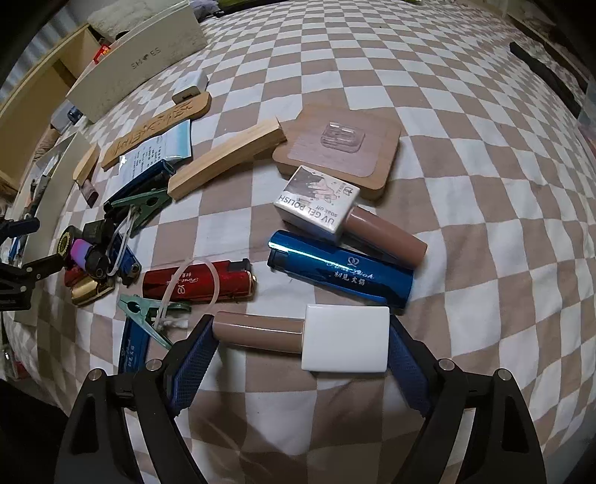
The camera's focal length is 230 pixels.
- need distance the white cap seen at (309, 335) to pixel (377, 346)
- About 31 millimeters.
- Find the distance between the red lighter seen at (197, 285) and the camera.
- About 124 millimeters.
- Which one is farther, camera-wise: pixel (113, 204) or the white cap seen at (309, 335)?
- Pixel (113, 204).
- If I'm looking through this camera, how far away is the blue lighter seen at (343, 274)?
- About 114 millimeters.
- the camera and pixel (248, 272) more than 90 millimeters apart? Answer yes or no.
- Yes.
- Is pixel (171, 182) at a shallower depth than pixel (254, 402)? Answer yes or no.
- No.
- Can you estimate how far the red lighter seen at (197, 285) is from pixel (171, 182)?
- About 89 millimeters.
